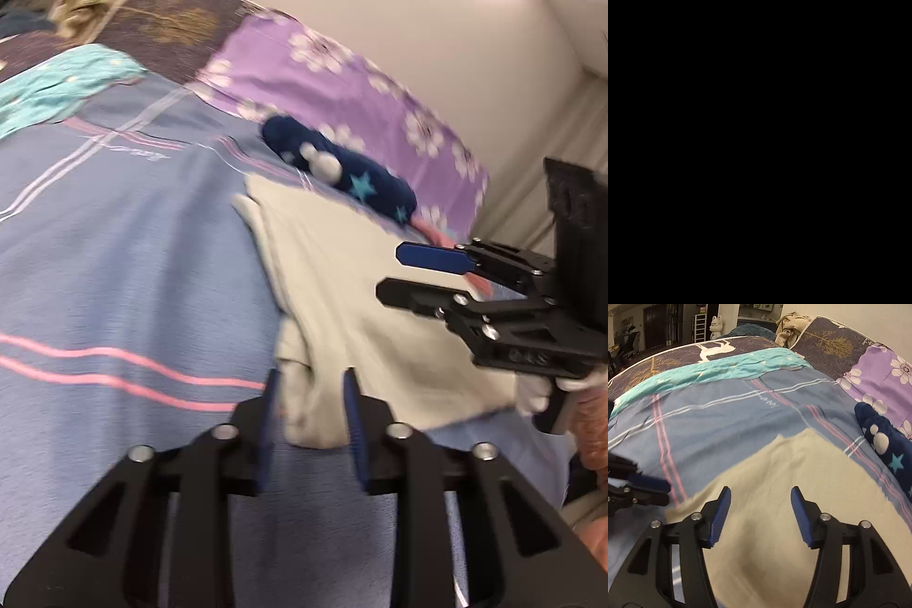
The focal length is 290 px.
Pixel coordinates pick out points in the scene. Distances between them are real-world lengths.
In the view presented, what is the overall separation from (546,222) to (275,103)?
144.9 cm

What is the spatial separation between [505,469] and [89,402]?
0.144 metres

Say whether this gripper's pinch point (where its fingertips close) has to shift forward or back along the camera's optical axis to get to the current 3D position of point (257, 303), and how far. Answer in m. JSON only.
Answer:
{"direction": "forward", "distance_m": 0.039}

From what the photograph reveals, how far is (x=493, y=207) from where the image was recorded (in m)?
1.396

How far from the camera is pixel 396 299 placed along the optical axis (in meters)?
0.167

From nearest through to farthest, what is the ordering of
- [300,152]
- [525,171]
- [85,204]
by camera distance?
[85,204] < [300,152] < [525,171]

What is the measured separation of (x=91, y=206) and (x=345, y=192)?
17.88 inches

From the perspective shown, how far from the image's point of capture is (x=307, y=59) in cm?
76.4

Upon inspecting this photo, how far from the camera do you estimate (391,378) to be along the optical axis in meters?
0.188

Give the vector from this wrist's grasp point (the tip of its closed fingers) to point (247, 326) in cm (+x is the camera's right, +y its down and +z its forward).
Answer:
(-3.5, -2.3, 2.5)

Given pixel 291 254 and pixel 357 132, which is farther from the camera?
pixel 357 132

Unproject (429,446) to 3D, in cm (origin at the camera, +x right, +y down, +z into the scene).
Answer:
(3.5, 4.1, 6.9)

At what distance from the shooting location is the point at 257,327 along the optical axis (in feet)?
0.519

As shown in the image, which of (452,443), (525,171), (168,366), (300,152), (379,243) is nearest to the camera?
(168,366)

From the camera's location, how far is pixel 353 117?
91.8 centimetres

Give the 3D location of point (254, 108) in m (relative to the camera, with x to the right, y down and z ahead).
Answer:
(-0.170, -0.637, 0.771)

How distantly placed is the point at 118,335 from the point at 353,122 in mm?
1113

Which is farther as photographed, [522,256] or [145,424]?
[522,256]

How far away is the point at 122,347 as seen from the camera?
0.105 meters

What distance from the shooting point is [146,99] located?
1.016 ft

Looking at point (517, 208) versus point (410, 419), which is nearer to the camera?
point (410, 419)

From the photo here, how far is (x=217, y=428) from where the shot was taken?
80mm

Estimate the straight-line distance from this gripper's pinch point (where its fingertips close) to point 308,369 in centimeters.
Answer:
2.4

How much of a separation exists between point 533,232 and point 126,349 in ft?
5.799

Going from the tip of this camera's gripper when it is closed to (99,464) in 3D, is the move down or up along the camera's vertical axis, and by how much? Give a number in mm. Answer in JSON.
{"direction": "down", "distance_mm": 21}

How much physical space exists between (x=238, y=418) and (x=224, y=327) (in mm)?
64

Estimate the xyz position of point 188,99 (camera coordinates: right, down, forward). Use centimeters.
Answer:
(-21.3, -36.5, 38.9)
